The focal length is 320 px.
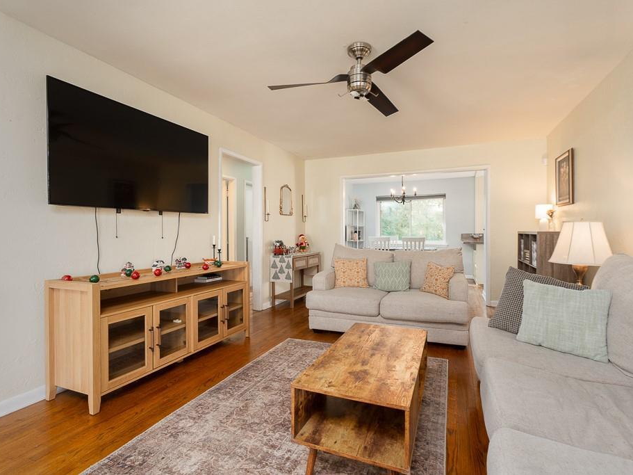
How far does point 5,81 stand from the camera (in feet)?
6.77

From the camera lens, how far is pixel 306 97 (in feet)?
10.2

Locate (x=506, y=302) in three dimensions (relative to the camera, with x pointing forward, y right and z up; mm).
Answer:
(2236, 1348, -458)

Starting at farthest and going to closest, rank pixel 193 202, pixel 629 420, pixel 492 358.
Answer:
pixel 193 202
pixel 492 358
pixel 629 420

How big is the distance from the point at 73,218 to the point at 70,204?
0.16 metres

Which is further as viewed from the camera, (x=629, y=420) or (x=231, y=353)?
(x=231, y=353)

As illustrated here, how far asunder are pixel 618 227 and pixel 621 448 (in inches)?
87.9

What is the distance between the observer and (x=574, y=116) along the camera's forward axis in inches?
134

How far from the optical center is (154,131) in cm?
287

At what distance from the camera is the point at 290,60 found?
249 cm

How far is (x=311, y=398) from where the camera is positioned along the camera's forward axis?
1.62 m

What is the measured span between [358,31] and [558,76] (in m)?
1.91

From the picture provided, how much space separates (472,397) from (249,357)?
1853mm

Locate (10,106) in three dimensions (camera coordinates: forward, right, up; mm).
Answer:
(2090, -1953, 840)

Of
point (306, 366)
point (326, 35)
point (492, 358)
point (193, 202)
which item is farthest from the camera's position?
point (193, 202)

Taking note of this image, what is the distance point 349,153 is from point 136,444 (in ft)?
15.6

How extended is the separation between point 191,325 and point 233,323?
0.59 meters

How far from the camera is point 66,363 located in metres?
2.18

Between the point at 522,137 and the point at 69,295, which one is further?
the point at 522,137

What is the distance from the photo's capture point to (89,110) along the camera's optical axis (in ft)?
7.79

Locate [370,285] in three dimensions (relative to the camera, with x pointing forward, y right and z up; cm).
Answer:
(393, 67, -59)

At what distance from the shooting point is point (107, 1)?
1.87m
